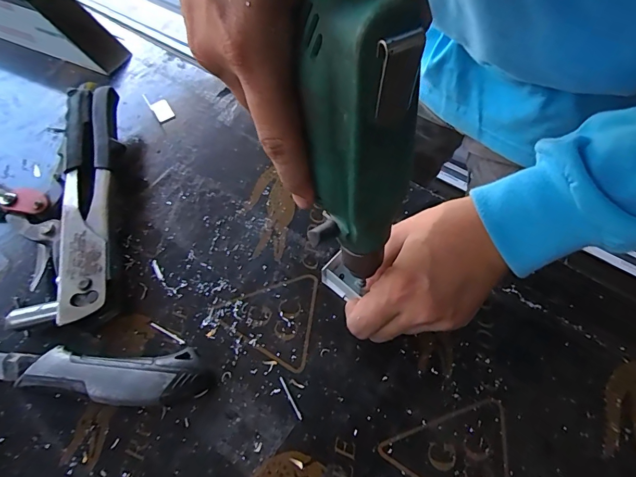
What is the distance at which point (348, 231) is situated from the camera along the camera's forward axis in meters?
0.235

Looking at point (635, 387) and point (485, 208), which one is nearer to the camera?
point (485, 208)

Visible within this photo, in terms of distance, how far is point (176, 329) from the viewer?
0.332 m

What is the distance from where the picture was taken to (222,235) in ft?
1.230

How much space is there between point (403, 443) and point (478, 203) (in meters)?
0.172

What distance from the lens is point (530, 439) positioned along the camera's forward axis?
0.904 feet

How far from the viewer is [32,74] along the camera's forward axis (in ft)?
1.666

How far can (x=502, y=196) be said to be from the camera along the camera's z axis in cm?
25.3

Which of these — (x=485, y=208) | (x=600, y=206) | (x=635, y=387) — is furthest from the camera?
(x=635, y=387)

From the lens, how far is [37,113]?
474 millimetres

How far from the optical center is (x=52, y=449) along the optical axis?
0.296m

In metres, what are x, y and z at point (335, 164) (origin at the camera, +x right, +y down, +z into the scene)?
(0.008, -0.034, 0.190)

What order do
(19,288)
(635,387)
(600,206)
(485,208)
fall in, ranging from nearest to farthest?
(600,206) < (485,208) < (635,387) < (19,288)

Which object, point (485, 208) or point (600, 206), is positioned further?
point (485, 208)

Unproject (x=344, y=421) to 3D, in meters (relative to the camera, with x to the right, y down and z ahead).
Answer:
(0.019, 0.130, 0.289)

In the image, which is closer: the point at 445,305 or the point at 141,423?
the point at 445,305

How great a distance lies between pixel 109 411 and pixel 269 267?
159 mm

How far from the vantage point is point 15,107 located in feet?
1.584

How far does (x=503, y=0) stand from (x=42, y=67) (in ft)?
1.753

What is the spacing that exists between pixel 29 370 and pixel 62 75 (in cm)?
37.6

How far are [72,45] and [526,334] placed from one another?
57.6 cm

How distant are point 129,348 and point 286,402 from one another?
133 millimetres

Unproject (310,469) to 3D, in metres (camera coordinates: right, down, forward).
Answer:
(-0.005, 0.156, 0.275)
